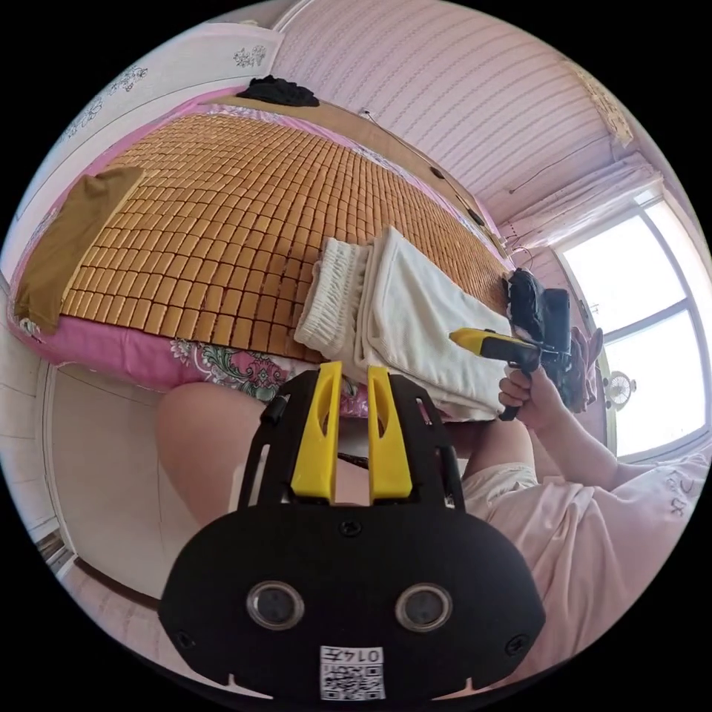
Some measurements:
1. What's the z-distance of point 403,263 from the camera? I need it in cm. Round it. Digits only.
28
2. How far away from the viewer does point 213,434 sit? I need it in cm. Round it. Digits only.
18
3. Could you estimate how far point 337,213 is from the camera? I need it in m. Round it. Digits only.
0.37
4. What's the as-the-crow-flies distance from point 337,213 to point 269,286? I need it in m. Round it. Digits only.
0.25
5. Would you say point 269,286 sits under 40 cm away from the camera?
yes
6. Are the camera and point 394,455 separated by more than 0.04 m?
yes
